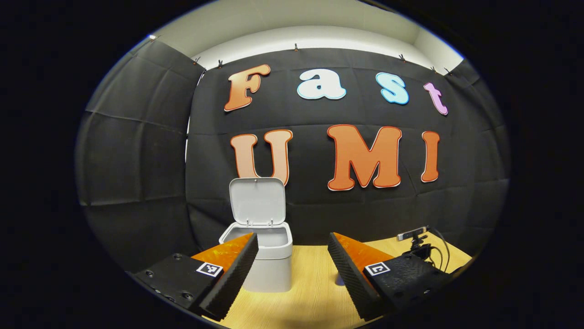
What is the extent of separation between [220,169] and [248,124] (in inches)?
12.73

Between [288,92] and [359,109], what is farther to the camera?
[288,92]

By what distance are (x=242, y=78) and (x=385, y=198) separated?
113.4 centimetres

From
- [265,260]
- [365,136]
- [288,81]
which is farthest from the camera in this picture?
[288,81]

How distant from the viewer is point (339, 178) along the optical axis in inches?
24.57

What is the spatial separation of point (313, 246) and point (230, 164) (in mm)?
719

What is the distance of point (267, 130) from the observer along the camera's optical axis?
692mm

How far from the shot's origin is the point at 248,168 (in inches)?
28.58

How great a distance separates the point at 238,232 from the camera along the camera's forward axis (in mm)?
500

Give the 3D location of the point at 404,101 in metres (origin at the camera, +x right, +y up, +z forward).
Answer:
(0.610, 0.404, 0.543)

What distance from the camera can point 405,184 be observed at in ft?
1.928

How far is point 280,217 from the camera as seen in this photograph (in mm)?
539

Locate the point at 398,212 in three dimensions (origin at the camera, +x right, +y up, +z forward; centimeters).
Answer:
(57.9, -28.5, 60.7)

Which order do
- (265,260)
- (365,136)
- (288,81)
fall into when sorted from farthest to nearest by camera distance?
(288,81) > (365,136) > (265,260)

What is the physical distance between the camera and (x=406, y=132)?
22.14 inches

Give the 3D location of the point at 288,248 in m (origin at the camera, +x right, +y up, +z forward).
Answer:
(-0.009, -0.259, 0.348)

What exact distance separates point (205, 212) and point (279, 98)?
836 mm

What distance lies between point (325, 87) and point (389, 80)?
39.8 centimetres

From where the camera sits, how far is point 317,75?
64.5 centimetres

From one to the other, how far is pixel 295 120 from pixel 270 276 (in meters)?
0.727

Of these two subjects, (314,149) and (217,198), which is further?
(217,198)

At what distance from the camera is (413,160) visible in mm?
563

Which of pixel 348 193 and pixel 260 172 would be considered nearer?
pixel 348 193
